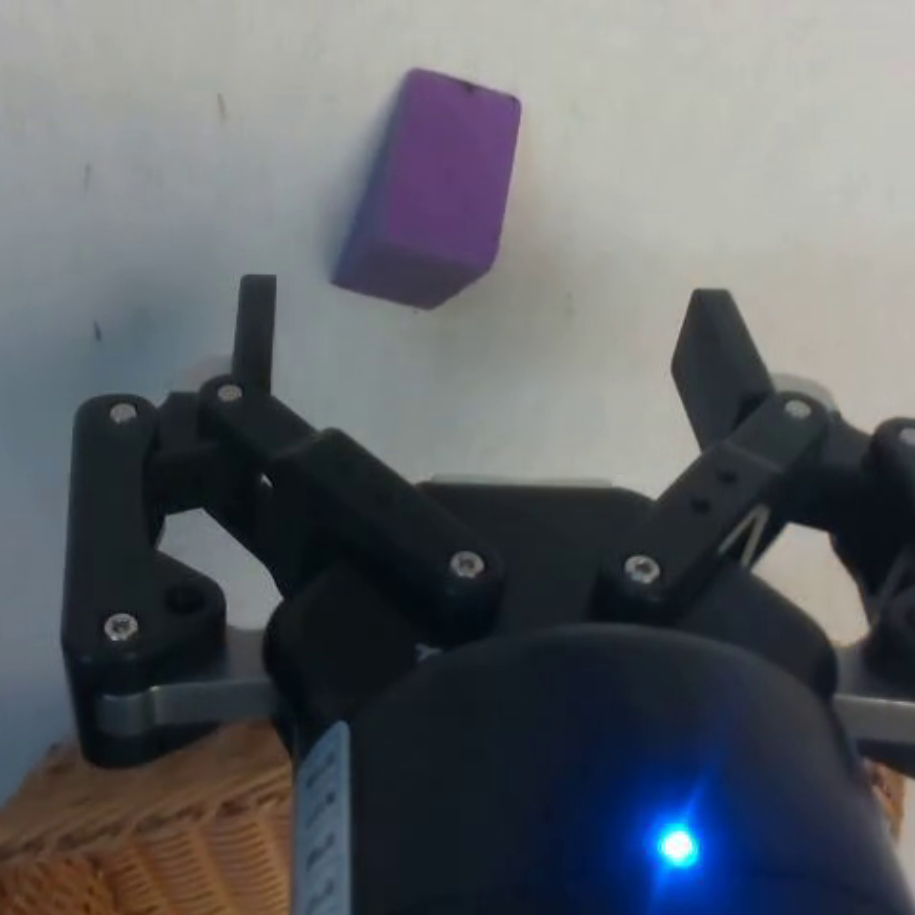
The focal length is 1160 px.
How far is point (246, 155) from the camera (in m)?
0.275
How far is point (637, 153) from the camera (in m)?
0.281
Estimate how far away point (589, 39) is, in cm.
26.4
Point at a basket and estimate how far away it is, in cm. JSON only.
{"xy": [195, 818], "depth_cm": 33.7}
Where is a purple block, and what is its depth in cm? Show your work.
Pixel: (431, 210)
Edges: (401, 302), (479, 87)
Apparent size = sqrt((479 - 401)**2 + (302 - 87)**2) = 229 px
Real size ~ 5.5 cm
Depth = focal length * real size / apparent size = 1160 * 5.5 / 229 = 27.9 cm
